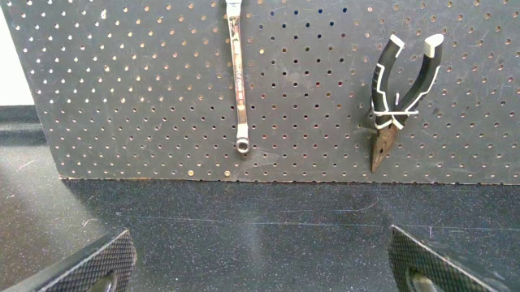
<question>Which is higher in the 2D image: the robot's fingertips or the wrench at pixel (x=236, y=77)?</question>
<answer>The wrench at pixel (x=236, y=77)</answer>
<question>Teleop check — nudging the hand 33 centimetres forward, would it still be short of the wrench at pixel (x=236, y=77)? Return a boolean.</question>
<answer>False</answer>
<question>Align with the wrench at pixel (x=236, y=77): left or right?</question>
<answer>Left</answer>
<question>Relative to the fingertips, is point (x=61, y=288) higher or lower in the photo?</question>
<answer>Lower</answer>
